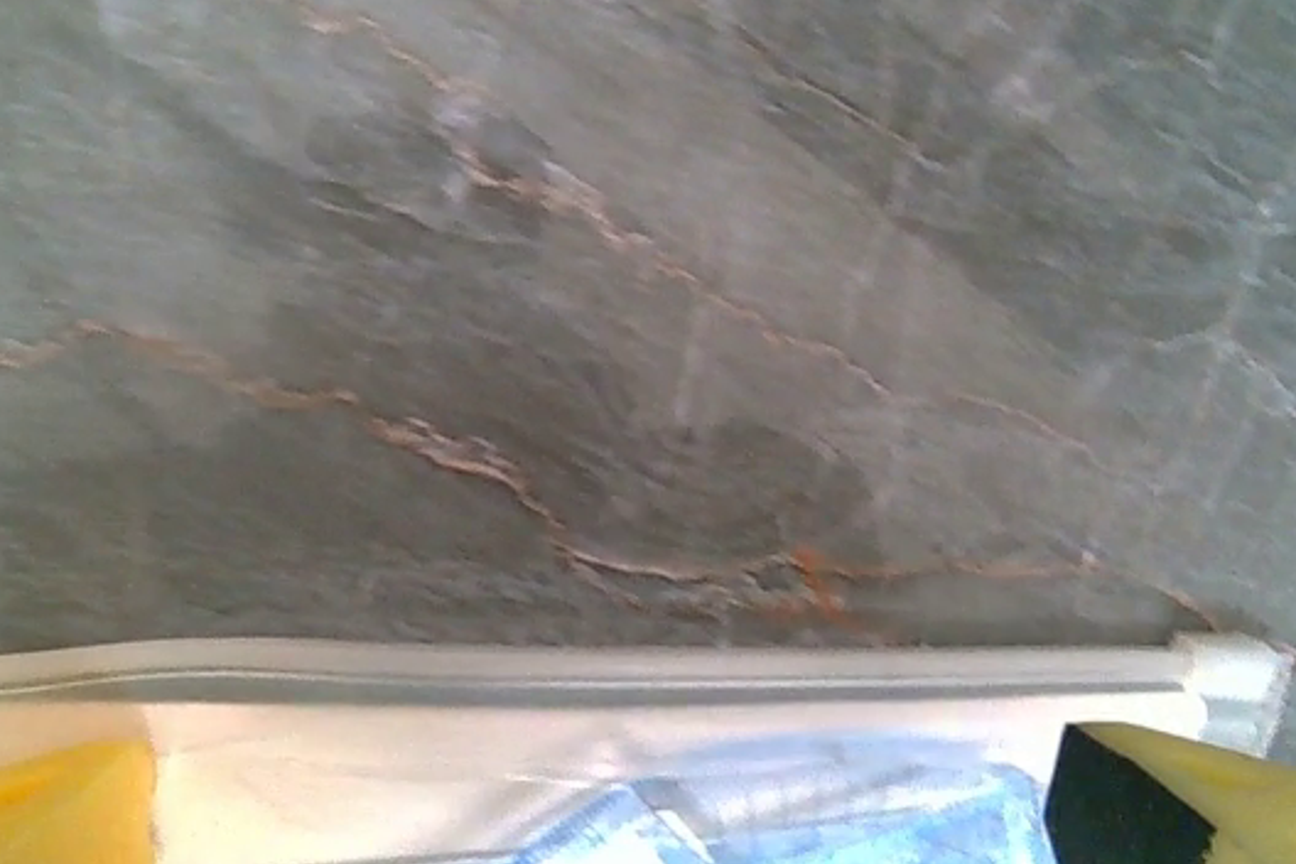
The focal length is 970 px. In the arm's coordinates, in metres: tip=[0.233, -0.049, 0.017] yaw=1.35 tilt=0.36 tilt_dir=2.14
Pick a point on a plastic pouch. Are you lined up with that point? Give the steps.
Plastic pouch: at (634, 798)
Going straight down, the gripper lands at: (584, 723)
Error right in the picture ~ 0.006 m
Error up in the picture ~ -0.010 m
Picture right, in the arm's axes = (cos(yaw), sin(yaw)) = (cos(1.35), sin(1.35)) = (0.219, 0.976)
Picture up, in the arm's axes = (-sin(yaw), cos(yaw)) = (-0.976, 0.219)
Move = error right * picture right + error up * picture up = 0.006 * (0.219, 0.976) + (-0.010) * (-0.976, 0.219) = (0.011, 0.004) m
New position = tip + move = (0.233, -0.049) + (0.011, 0.004) = (0.244, -0.045) m
Distance to move = sqrt(0.011**2 + 0.004**2) = 0.012 m
Lined up (within 0.02 m)? 0.012 < 0.02, so yes
